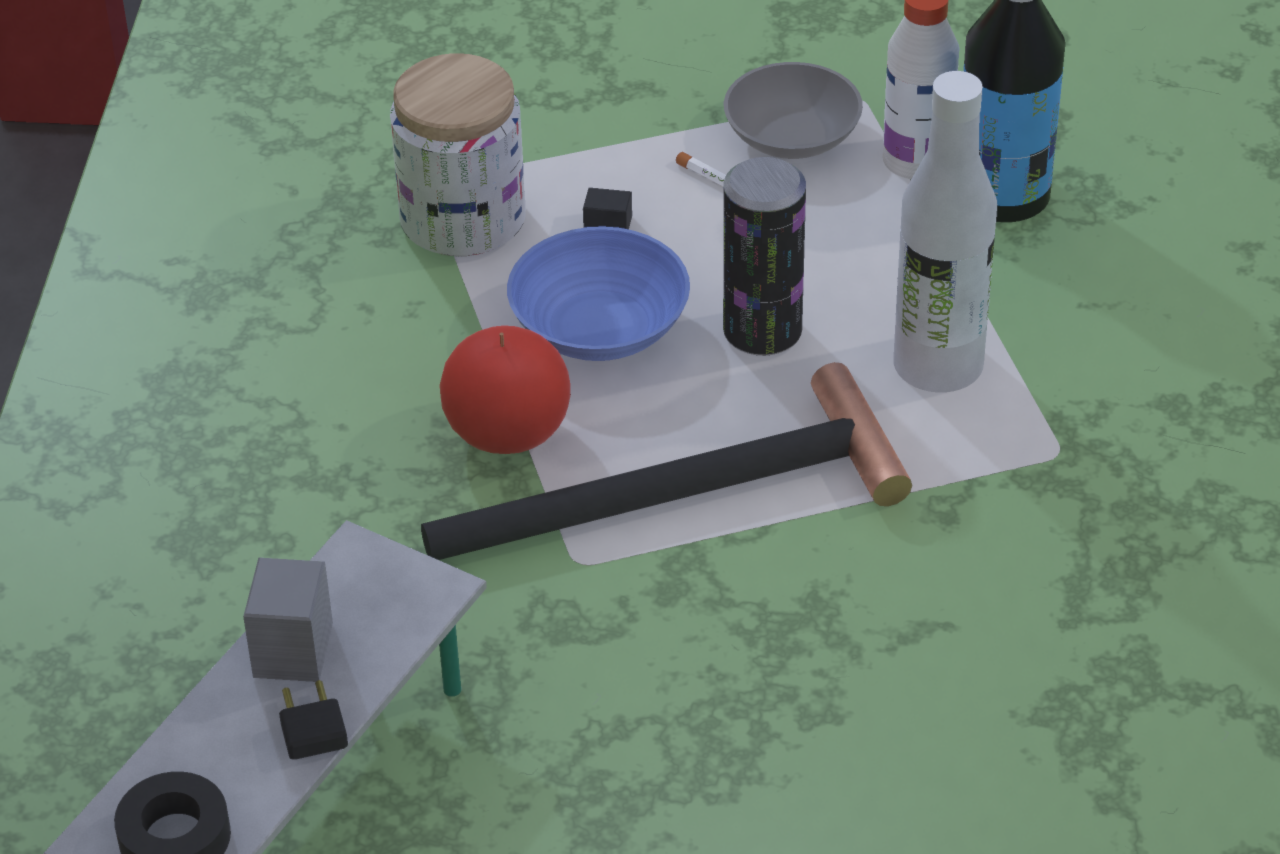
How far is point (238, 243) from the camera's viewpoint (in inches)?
84.59

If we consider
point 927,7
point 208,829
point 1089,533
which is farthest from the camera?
point 927,7

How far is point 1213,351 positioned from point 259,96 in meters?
0.720

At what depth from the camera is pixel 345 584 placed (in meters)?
1.813

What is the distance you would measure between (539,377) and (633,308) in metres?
0.158

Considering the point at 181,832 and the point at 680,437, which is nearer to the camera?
the point at 181,832

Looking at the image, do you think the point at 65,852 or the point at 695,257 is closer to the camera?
the point at 65,852

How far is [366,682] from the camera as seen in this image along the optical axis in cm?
175.9

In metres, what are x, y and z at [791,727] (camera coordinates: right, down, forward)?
(0.090, 0.178, 1.828)

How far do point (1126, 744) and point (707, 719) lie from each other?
247mm

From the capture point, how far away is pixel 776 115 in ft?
7.325

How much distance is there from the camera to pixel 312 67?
2290 mm

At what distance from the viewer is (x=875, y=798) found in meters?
1.788

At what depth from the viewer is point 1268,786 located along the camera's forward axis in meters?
1.790

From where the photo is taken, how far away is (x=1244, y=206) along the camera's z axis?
7.082 feet

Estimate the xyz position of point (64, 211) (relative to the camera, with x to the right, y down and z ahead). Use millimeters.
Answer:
(-655, -245, 3512)

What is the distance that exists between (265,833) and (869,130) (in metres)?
0.788

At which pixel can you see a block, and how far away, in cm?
(607,208), 213.1 cm
